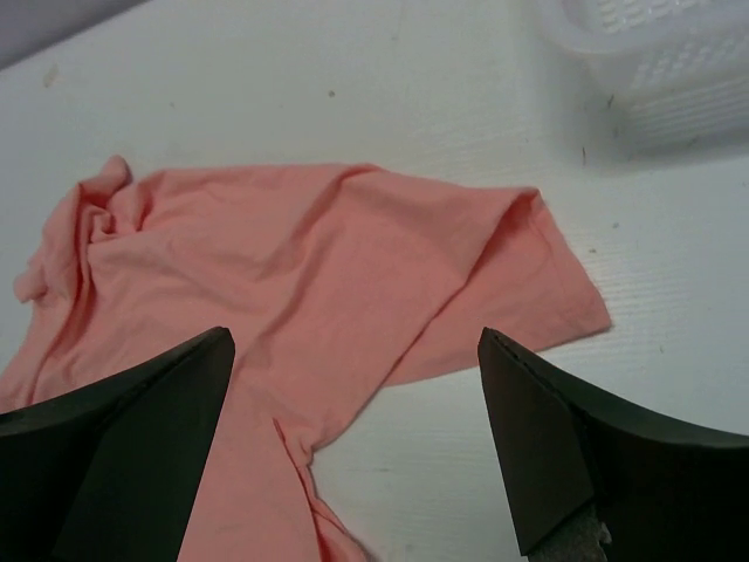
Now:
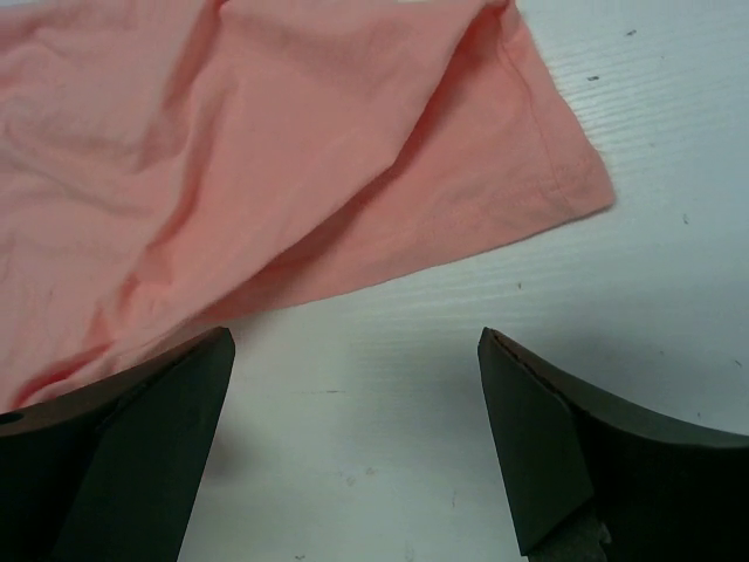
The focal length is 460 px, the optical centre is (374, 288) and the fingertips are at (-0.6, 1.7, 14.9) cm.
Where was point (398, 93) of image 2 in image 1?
[463, 240]
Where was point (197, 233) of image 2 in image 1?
[297, 329]
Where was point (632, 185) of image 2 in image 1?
[622, 323]
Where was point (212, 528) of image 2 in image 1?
out of view
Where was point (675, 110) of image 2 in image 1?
[649, 276]
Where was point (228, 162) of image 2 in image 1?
[330, 279]
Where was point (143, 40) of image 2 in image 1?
[283, 195]
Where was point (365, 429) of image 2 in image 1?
[409, 505]
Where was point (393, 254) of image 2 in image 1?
[448, 354]
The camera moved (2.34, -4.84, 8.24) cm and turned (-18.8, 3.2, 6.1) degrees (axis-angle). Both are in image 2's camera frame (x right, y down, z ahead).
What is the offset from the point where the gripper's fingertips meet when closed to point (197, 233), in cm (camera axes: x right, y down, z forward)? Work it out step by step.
Same point in image 1: (297, 329)
Lens distortion: small
Corrected for the turn = (297, 329) rotated by (18.8, -3.2, -6.1) degrees = (265, 185)
Parallax in x = 265 − 197 = 68 px
Pixels from centre = 265 − 374 = -109 px
Depth = (focal length × move right − pixels from centre × move ahead) ÷ parallax = (460 × 2.34 − (-109) × 8.24) ÷ 68 = (1076.4 − (-898.16)) ÷ 68 = 1974.56 ÷ 68 = 29.0 cm
Right of the camera = (x − centre x) × depth ÷ focal length = (197 − 374) × 29.0 ÷ 460 = -11.2 cm
Down from the camera = (y − centre y) × depth ÷ focal length = (233 − 288) × 29.0 ÷ 460 = -3.5 cm
Offset = (right, down, depth) − fingertips = (-11.2, -3.5, 29.0) − (-0.6, 1.7, 14.9) = (-10.6, -5.2, 14.1) cm
Between the fingers? no
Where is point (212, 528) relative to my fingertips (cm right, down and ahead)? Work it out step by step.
Same point in image 1: out of view, so can't triangulate
Depth ≈ 32.2 cm
Right of the camera ≈ -11.5 cm
Down from the camera ≈ 17.0 cm
Offset = (right, down, depth) − fingertips = (-11.5, 17.0, 32.2) − (-0.6, 1.7, 14.9) = (-10.9, 15.3, 17.3) cm
Between the fingers? no
